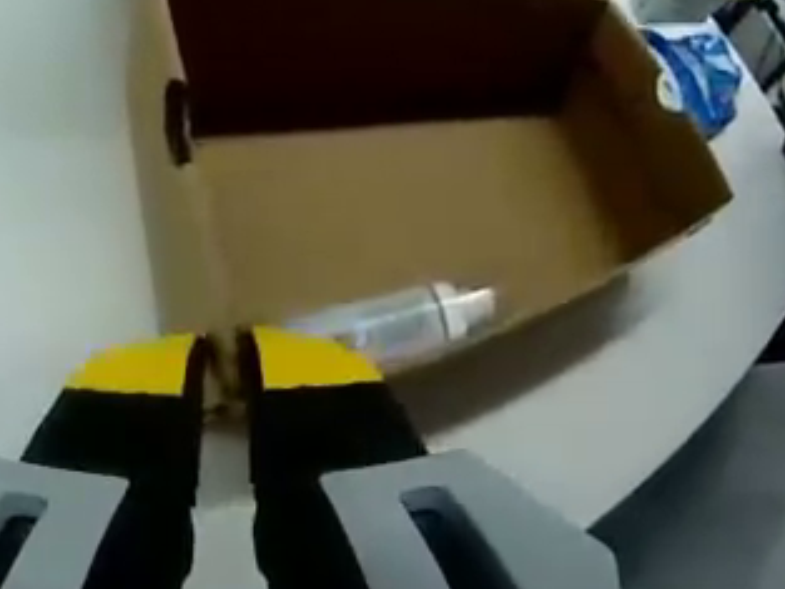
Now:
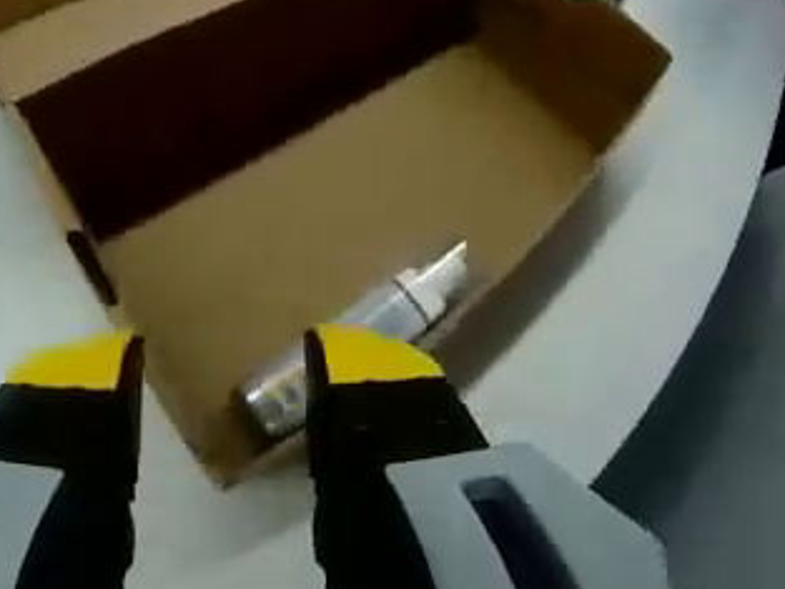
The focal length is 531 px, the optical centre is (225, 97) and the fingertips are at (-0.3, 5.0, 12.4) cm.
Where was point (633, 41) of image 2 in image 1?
[704, 165]
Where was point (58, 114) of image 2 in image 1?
out of view
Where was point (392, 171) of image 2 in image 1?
[452, 196]
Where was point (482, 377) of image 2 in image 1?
[463, 424]
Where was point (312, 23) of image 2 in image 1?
[436, 26]
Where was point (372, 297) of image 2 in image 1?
[411, 294]
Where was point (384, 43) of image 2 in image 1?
[483, 83]
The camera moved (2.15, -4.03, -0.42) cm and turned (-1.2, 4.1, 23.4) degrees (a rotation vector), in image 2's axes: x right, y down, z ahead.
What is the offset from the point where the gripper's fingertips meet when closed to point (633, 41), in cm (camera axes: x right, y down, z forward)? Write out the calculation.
Match in image 1: (704, 165)
Lens distortion: too large to triangulate
Depth ≈ 22.9 cm
Right of the camera ≈ 22.6 cm
Down from the camera ≈ -3.1 cm
Offset = (right, down, depth) - fingertips = (22.6, -3.1, 22.9) - (-0.3, 5.0, 12.4) = (22.9, -8.1, 10.5) cm
Between the fingers? no
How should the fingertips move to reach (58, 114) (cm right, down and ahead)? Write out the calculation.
Match in image 1: out of view, so can't triangulate
Depth ≈ 20.4 cm
Right of the camera ≈ -6.6 cm
Down from the camera ≈ 0.6 cm
Offset = (right, down, depth) - fingertips = (-6.6, 0.6, 20.4) - (-0.3, 5.0, 12.4) = (-6.3, -4.4, 8.0) cm
Between the fingers? no
